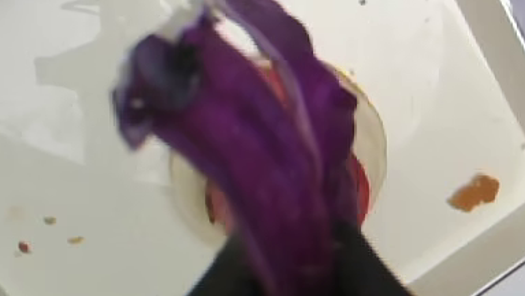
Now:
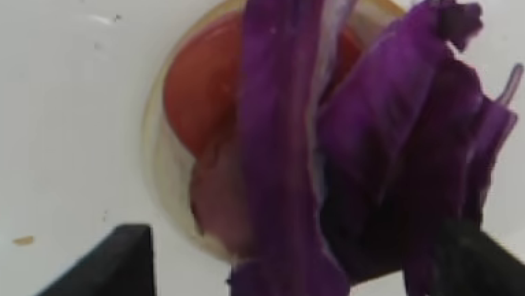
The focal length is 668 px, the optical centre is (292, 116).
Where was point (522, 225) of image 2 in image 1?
[433, 233]
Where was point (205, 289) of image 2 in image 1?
hidden
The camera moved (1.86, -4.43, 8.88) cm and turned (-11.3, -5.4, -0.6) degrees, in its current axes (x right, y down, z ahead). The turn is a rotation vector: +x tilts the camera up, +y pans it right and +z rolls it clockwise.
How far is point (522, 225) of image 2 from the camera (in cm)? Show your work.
Same point in image 1: (433, 233)
Lens distortion: small
Corrected for the turn = (433, 233) rotated by (11.3, 5.4, 0.6) degrees = (497, 103)
Parallax in y = 103 − 225 = -122 px
Pixels from centre = 103 − 116 = -13 px
Depth = (focal length × move down − pixels from centre × move ahead) ÷ parallax = (668 × (-4.43) − (-13) × 8.88) ÷ (-122) = (-2959.24 − (-115.44)) ÷ (-122) = -2843.8 ÷ (-122) = 23.3 cm
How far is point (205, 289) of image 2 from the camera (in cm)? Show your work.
Same point in image 1: hidden, so can't triangulate
Depth ≈ 22.6 cm
